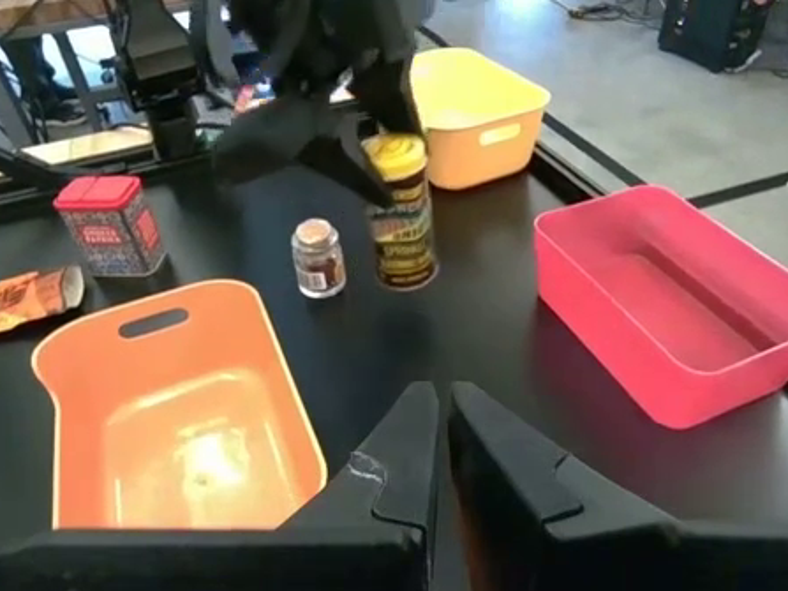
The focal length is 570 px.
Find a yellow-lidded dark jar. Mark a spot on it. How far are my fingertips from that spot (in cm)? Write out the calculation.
Where the fingertips would meet: at (451, 413), depth ≈ 10.9 cm
Yellow-lidded dark jar: at (401, 223), depth ≈ 39.8 cm
Forward = object depth − fingertip depth = 39.8 − 10.9 = 28.9 cm
Right of the fingertips ≈ -0.7 cm
Down from the fingertips ≈ -8.3 cm
Total distance = √(forward² + right² + down²) = √(28.9² + (-0.7)² + (-8.3)²) = 30.1 cm
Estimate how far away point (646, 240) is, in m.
0.49
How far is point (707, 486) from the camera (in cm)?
34.4
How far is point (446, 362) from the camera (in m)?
0.43
